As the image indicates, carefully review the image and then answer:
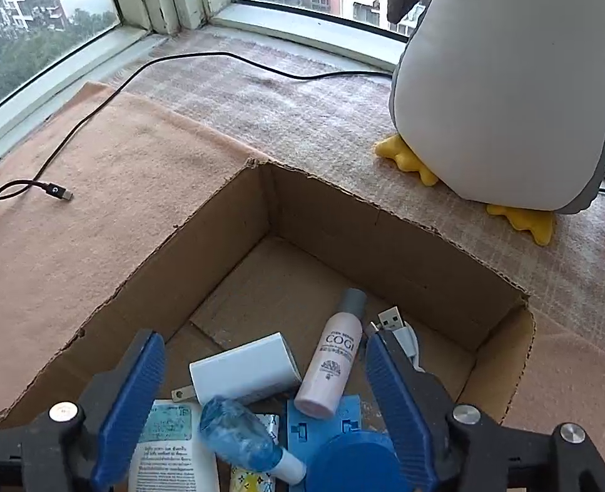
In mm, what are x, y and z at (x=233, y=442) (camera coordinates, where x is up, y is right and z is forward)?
(-86, -28, 151)

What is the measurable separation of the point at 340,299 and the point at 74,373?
0.145 meters

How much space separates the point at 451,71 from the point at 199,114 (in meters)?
0.228

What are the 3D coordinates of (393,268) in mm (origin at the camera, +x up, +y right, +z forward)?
(-12, 49, 204)

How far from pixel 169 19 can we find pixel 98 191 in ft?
0.954

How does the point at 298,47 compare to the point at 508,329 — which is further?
the point at 298,47

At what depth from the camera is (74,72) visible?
1.236 ft

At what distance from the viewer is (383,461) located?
153 mm

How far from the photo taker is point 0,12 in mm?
279

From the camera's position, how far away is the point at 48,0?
32.0 cm

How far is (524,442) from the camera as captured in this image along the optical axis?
0.068 meters

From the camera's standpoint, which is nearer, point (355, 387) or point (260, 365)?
point (260, 365)

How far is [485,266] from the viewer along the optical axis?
0.533 ft

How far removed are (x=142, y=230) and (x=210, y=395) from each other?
0.146 metres

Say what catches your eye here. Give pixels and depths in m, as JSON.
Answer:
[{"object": "peach blanket", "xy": [136, 153], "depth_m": 0.308}, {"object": "blue card", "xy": [325, 428], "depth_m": 0.174}]

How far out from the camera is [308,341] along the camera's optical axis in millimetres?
210

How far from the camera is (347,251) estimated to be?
8.58 inches

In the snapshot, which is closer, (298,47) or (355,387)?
(355,387)
